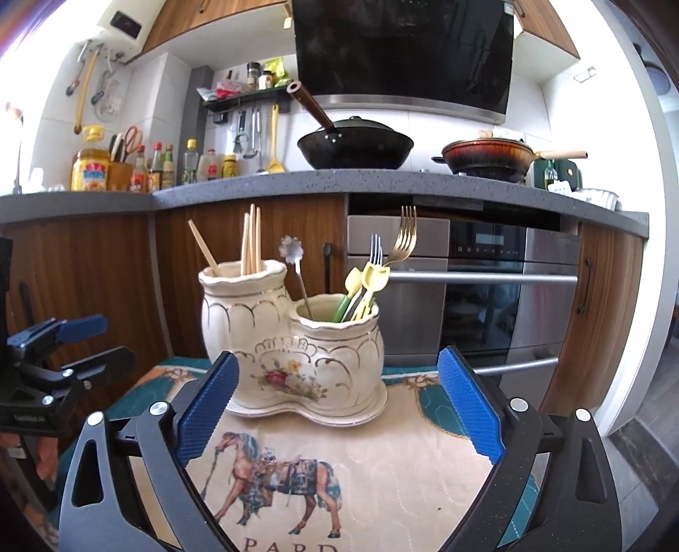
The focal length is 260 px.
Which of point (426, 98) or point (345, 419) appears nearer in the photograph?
point (345, 419)

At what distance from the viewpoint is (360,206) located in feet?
1.607

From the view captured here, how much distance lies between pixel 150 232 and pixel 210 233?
0.605ft

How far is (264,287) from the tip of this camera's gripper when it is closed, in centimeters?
10.3

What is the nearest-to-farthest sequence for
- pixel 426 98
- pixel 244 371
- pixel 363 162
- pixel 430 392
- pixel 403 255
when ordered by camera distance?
pixel 244 371 < pixel 403 255 < pixel 430 392 < pixel 363 162 < pixel 426 98

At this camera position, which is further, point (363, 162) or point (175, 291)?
point (363, 162)

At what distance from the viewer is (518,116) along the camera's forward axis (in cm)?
83.7

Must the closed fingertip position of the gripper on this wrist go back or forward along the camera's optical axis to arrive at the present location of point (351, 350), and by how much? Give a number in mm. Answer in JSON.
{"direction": "forward", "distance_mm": 69}

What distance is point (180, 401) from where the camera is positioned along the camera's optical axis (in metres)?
0.068

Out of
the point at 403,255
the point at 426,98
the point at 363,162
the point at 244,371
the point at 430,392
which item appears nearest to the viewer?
the point at 244,371

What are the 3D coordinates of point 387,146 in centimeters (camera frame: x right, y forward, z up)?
(13.0, 63.5, 36.4)

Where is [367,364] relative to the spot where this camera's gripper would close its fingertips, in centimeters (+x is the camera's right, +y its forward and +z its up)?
(2.1, 7.6, -3.2)

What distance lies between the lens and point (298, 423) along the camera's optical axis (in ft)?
0.746

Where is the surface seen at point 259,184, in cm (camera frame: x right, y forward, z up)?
(-14.9, 44.4, 17.8)

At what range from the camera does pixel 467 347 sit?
1.707ft

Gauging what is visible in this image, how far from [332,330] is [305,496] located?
13.5 cm

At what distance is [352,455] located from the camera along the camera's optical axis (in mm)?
188

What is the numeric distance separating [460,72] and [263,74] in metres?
0.791

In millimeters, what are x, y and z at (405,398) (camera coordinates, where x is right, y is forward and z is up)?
(73, 263, -130)

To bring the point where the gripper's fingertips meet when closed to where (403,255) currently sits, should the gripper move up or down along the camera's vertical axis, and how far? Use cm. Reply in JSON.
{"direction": "up", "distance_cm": 6.0}

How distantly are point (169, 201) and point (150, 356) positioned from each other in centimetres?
36.9

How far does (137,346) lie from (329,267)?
47.7 centimetres

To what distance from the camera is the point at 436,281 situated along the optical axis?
0.443m

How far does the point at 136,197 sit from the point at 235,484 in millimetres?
553

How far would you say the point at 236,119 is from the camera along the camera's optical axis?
929 mm

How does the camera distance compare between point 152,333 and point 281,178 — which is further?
point 152,333

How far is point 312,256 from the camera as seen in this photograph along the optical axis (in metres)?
0.494
